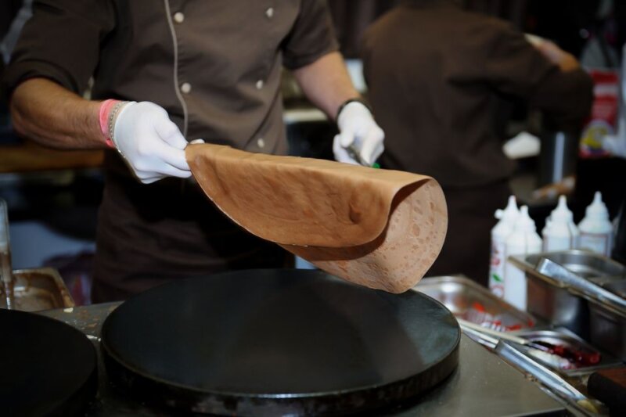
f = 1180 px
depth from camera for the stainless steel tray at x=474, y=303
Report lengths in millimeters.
1800 mm.
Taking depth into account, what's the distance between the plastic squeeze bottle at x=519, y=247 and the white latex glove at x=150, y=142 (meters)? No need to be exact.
0.64 m.
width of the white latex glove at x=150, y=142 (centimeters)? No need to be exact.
8 cm.
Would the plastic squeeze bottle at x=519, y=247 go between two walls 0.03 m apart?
No.
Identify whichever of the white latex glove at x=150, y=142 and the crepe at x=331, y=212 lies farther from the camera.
The white latex glove.
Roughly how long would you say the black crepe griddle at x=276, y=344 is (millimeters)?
397 mm.
